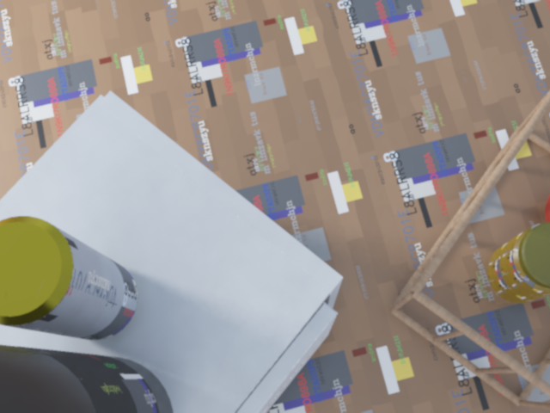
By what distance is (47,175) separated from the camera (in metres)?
0.479

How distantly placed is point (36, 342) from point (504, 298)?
1.569ft

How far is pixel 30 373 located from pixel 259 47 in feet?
2.014

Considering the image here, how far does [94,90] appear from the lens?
80.1 centimetres

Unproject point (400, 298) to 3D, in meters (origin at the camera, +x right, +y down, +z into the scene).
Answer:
(0.133, 0.098, 0.714)

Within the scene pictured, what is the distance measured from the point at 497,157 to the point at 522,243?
164mm

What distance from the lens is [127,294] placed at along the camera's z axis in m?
0.425

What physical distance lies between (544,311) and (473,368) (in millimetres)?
103

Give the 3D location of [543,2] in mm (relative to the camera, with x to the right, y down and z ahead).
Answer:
(324, -247, 801)

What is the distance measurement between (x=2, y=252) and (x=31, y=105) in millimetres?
515

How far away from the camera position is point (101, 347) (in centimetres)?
44.8

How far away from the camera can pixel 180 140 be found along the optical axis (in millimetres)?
780

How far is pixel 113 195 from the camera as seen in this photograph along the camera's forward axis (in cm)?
47.3

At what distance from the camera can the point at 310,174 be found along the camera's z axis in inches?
30.03

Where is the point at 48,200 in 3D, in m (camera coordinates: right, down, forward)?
(-0.156, -0.004, 0.474)

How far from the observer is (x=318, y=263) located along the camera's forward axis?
1.488 ft

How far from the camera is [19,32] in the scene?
0.824 meters
